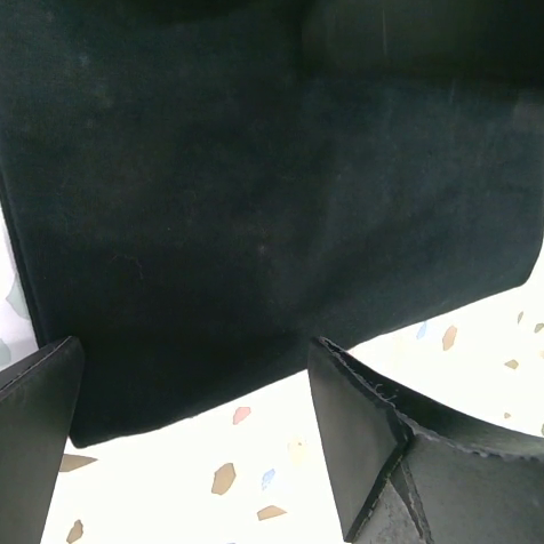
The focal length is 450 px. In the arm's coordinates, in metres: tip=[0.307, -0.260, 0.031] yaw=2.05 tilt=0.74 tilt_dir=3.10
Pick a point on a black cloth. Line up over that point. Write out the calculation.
Black cloth: at (218, 204)
Spot straight below the gripper: (174, 329)
Offset right in the picture ~ 0.016 m
Offset up in the picture ~ 0.046 m
Picture right, in the arm's axes = (cos(yaw), sin(yaw)) = (cos(2.05), sin(2.05)) = (-0.461, 0.887)
Picture up, in the arm's axes = (-sin(yaw), cos(yaw)) = (-0.887, -0.461)
Move = offset right * picture right + offset up * picture up = 0.016 * (-0.461, 0.887) + 0.046 * (-0.887, -0.461) = (-0.048, -0.007) m
Target = tip + move = (0.307, -0.260) + (-0.048, -0.007) = (0.259, -0.267) m
Length of the move = sqrt((-0.048)**2 + (-0.007)**2) = 0.049 m
Lined up before the move (within 0.02 m)? 0.049 >= 0.02, so no
